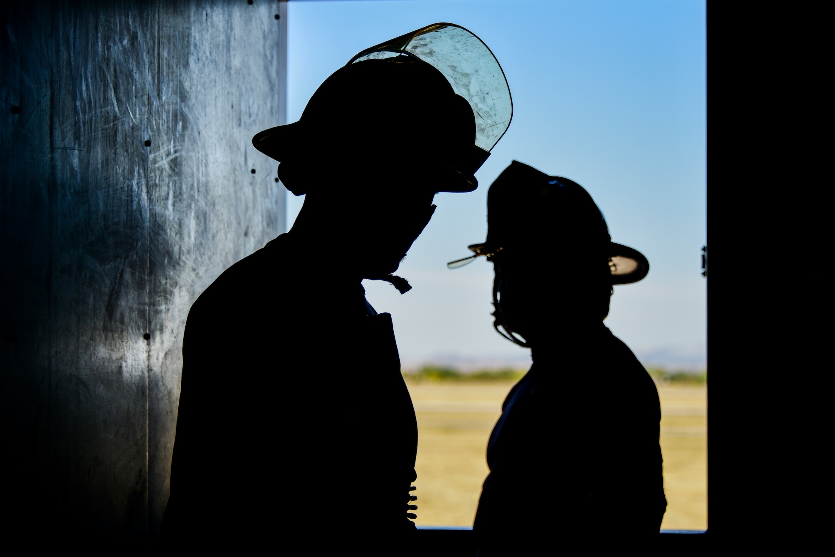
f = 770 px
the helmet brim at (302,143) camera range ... 97.4 cm
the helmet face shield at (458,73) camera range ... 119.5 cm
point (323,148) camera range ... 96.2 cm
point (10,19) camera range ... 76.8 cm
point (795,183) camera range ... 145.7 cm
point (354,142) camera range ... 95.5 cm
